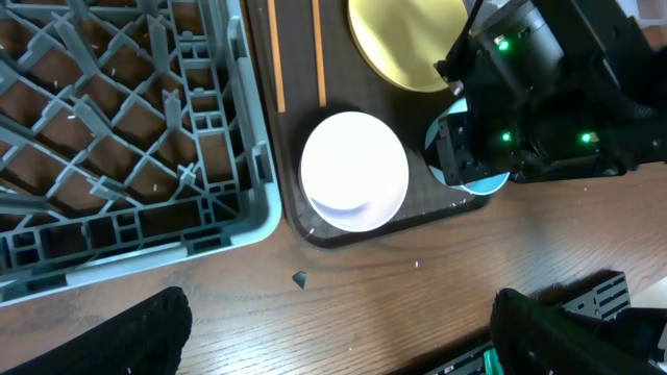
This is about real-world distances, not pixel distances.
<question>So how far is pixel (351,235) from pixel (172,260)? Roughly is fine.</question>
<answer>0.20 meters</answer>
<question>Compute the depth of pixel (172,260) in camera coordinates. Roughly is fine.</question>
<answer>0.22 meters</answer>
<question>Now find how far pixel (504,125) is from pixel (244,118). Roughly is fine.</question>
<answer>0.21 meters</answer>
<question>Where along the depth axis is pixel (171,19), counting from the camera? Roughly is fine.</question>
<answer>0.31 meters</answer>
